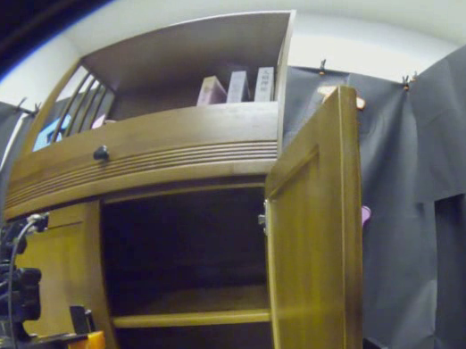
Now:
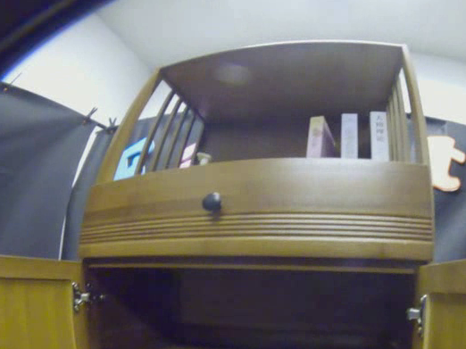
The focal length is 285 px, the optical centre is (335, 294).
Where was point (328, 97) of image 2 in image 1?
[226, 61]
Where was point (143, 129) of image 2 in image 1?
[60, 108]
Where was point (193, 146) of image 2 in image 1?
[103, 116]
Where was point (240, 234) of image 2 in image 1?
[121, 173]
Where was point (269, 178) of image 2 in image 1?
[149, 127]
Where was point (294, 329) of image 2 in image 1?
[189, 266]
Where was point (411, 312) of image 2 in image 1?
[260, 218]
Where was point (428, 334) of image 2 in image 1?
[270, 233]
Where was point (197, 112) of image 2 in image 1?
[109, 87]
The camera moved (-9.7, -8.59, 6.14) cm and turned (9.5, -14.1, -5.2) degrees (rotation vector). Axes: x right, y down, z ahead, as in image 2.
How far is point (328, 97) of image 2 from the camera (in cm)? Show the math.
Same point in image 1: (226, 61)
Lens distortion: too large to triangulate
Depth by eye ≈ 64.3 cm
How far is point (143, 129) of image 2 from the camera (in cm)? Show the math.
Same point in image 1: (60, 108)
Lens distortion: too large to triangulate
Depth by eye ≈ 82.8 cm
